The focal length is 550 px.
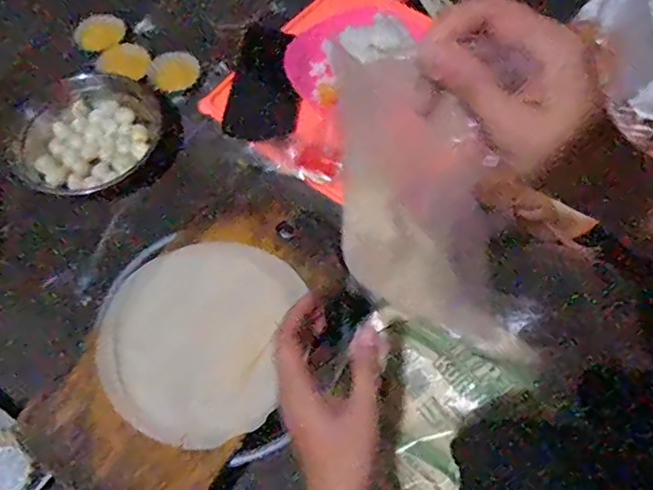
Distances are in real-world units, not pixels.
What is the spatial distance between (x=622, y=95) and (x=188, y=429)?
0.590 metres

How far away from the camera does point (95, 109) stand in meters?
0.726

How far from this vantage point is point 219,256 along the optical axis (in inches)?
21.55

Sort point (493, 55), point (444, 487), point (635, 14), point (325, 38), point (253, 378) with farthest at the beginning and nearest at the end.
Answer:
point (325, 38) > point (635, 14) > point (253, 378) > point (444, 487) > point (493, 55)

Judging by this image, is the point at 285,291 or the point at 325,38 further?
the point at 325,38

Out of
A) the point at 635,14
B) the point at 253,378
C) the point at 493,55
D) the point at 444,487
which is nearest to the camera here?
the point at 493,55

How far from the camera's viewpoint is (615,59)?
627mm

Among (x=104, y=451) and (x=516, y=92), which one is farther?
(x=104, y=451)

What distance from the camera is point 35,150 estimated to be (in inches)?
26.96

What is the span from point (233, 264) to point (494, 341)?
0.836ft

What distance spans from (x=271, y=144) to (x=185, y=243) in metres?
0.162

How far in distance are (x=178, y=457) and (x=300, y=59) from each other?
0.473 metres

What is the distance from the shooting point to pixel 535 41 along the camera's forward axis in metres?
0.256

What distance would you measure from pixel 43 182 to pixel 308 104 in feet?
1.086

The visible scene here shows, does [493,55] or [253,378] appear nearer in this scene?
[493,55]

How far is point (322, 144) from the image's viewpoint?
0.632 metres

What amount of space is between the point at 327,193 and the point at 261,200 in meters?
0.071

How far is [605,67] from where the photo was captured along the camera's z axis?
2.087 ft

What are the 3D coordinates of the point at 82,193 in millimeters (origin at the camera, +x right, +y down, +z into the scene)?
(-290, -62, 650)

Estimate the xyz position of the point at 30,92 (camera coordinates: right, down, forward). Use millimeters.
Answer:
(-400, -206, 739)

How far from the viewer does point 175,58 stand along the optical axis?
2.540 ft

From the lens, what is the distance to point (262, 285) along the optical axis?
0.536 metres

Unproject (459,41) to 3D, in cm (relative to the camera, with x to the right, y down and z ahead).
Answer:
(6.3, -9.6, 26.2)
